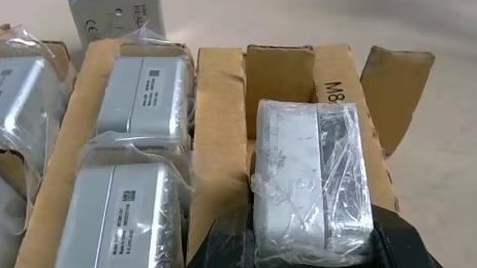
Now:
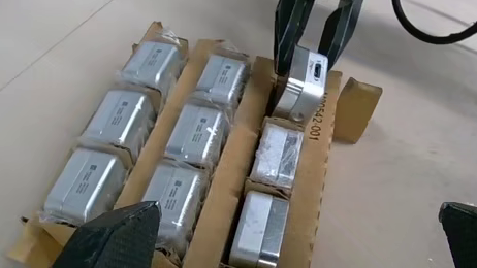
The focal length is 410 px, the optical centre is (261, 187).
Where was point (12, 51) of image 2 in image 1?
out of view
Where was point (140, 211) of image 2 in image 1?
on the gripper
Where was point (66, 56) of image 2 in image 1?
out of view
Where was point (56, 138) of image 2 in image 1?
out of view
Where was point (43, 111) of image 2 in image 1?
out of view
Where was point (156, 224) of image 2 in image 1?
on the gripper
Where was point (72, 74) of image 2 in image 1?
out of view
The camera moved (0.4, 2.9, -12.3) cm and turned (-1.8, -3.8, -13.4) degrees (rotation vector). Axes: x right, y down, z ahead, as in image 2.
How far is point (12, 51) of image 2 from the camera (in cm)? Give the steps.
Match in image 1: out of view, so can't triangulate
Depth ≈ 29.6 cm
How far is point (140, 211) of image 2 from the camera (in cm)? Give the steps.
Match in image 1: it moves with the camera, so can't triangulate
Depth ≈ 9.1 cm
